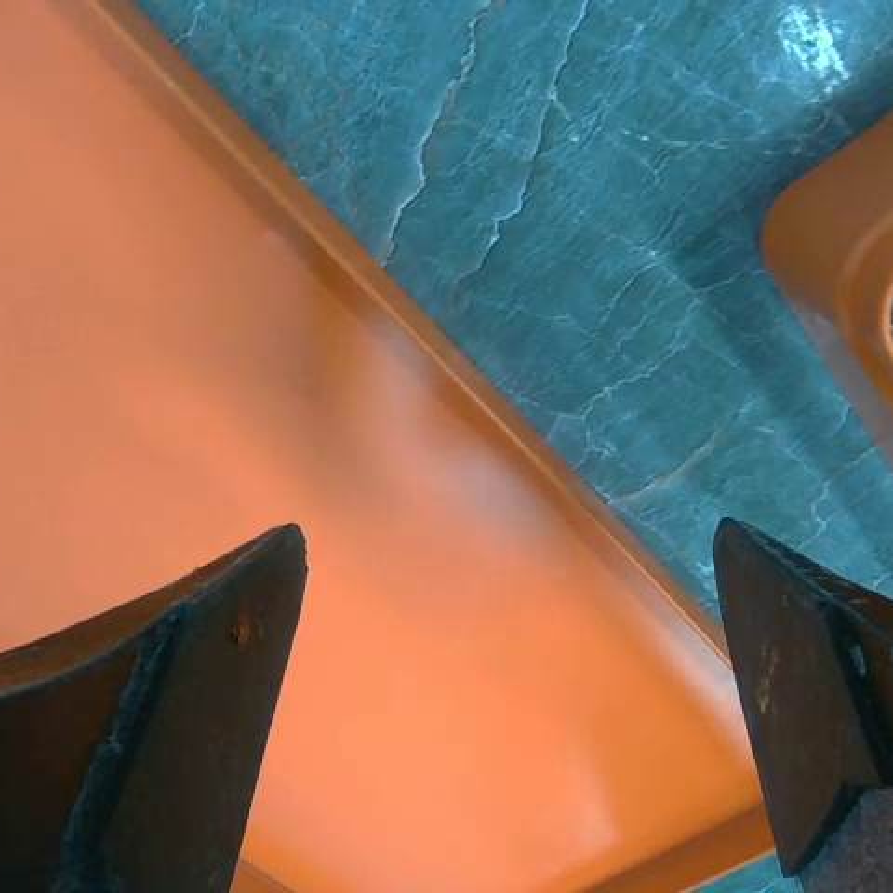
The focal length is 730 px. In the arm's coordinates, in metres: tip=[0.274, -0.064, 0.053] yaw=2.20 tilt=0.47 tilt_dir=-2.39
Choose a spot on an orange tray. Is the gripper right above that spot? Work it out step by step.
Orange tray: at (168, 367)
Where the gripper would land: (522, 452)
Error right in the image ~ -0.090 m
Error up in the image ~ 0.023 m
Image right, in the arm's axes = (cos(yaw), sin(yaw)) = (cos(2.20), sin(2.20)) = (-0.589, 0.808)
Image up, in the arm's axes = (-sin(yaw), cos(yaw)) = (-0.808, -0.589)
Move = error right * image right + error up * image up = -0.090 * (-0.589, 0.808) + 0.023 * (-0.808, -0.589) = (0.034, -0.086) m
Target = tip + move = (0.274, -0.064) + (0.034, -0.086) = (0.308, -0.150) m
Distance to move = sqrt(0.034**2 + (-0.086)**2) = 0.092 m
Lined up (within 0.02 m)? 0.092 >= 0.02, so no
